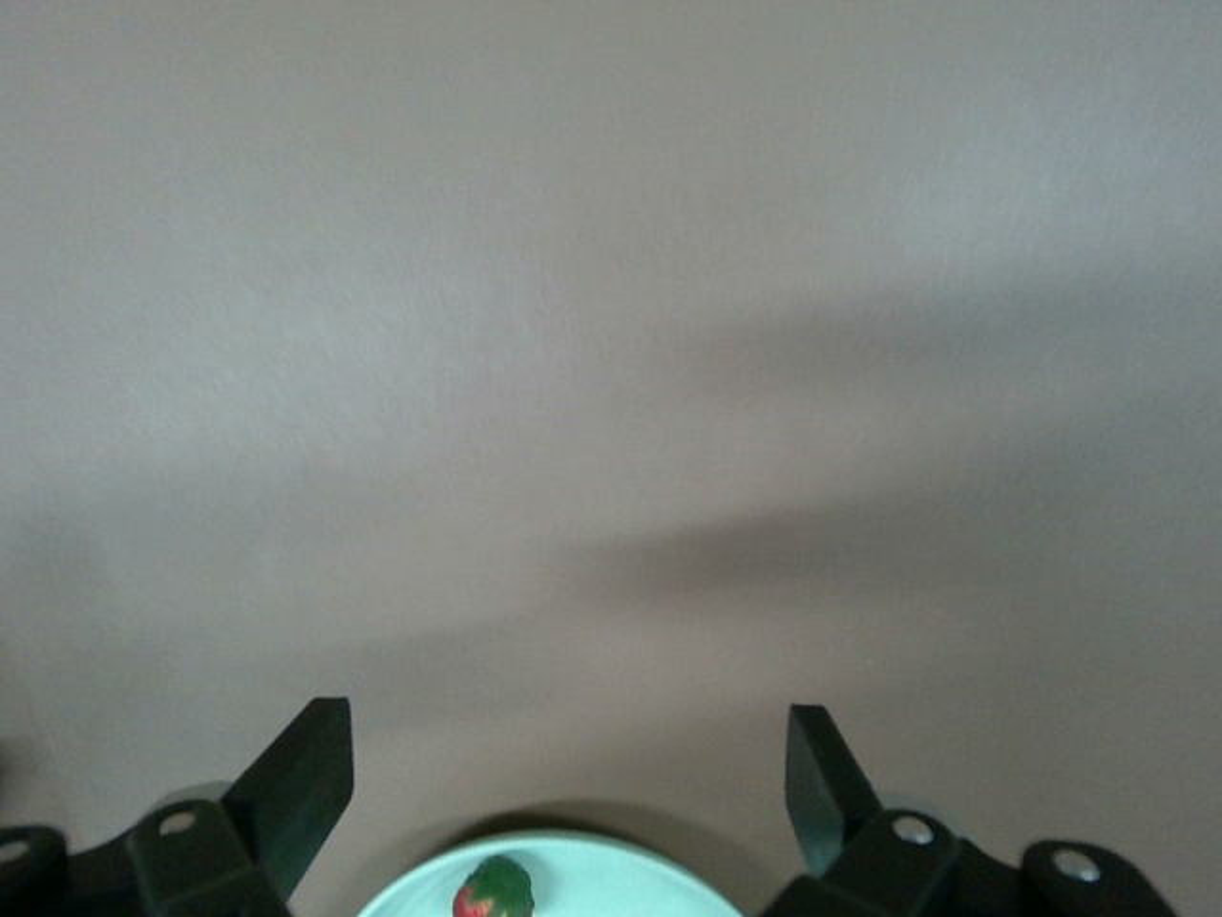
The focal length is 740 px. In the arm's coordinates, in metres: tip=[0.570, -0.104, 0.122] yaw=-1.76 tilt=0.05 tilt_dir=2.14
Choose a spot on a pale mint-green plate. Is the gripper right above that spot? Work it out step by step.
Pale mint-green plate: pixel (583, 874)
Spot straight below the gripper: (602, 586)
Gap right in the picture ≈ -0.011 m
Gap up in the picture ≈ -0.125 m
Picture right, in the arm's axes = (cos(yaw), sin(yaw)) = (cos(-1.76), sin(-1.76)) = (-0.188, -0.982)
Picture up, in the arm's axes = (-sin(yaw), cos(yaw)) = (0.982, -0.188)
Move = gap right * picture right + gap up * picture up = -0.011 * (-0.188, -0.982) + (-0.125) * (0.982, -0.188) = (-0.121, 0.034) m
New position = tip + move = (0.570, -0.104) + (-0.121, 0.034) = (0.449, -0.070) m
Length of the move = sqrt((-0.121)^2 + 0.034^2) = 0.126 m
Lined up (within 0.02 m)? 0.126 >= 0.02, so no
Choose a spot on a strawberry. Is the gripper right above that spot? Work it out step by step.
Strawberry: pixel (493, 889)
Spot straight below the gripper: (602, 586)
Gap right in the picture ≈ -0.044 m
Gap up in the picture ≈ -0.118 m
Picture right, in the arm's axes = (cos(yaw), sin(yaw)) = (cos(-1.76), sin(-1.76)) = (-0.188, -0.982)
Picture up, in the arm's axes = (-sin(yaw), cos(yaw)) = (0.982, -0.188)
Move = gap right * picture right + gap up * picture up = -0.044 * (-0.188, -0.982) + (-0.118) * (0.982, -0.188) = (-0.108, 0.065) m
New position = tip + move = (0.570, -0.104) + (-0.108, 0.065) = (0.462, -0.039) m
Length of the move = sqrt((-0.108)^2 + 0.065^2) = 0.126 m
Lined up (within 0.02 m)? 0.126 >= 0.02, so no
